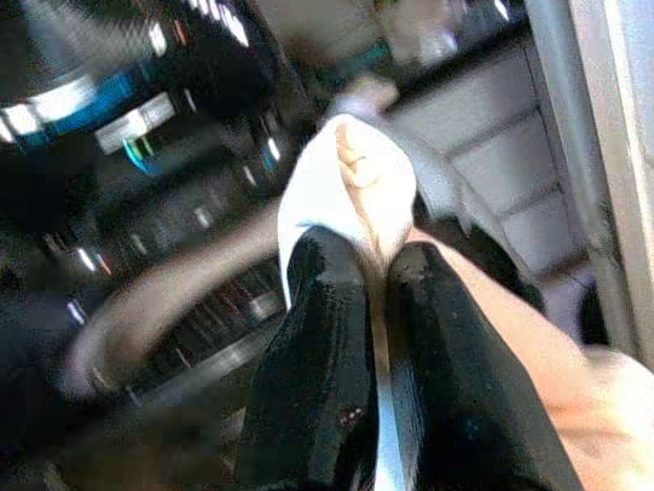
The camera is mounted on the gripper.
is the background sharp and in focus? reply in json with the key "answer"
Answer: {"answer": "no"}
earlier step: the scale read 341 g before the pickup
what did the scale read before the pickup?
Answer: the scale read 341 g before the pickup.
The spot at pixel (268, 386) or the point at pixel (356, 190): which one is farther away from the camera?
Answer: the point at pixel (356, 190)
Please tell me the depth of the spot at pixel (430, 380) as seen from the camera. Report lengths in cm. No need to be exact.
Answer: ~6 centimeters
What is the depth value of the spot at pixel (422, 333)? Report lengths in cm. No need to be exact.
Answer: ~7 centimeters
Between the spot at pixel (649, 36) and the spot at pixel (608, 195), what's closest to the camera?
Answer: the spot at pixel (649, 36)
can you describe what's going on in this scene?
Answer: two shiny black fingers reach up from the bottom of the frame, with a bright white and tan item at their tips. the background is badly blurred, with a dark cluttered area and streaks of light on the left and pale panels on the right. blurry skin-toned shapes also show on both sides of the fingers.
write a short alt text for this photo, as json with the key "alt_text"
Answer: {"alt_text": "two black gripper fingers holding something white and tan, with a blurry, cluttered background"}
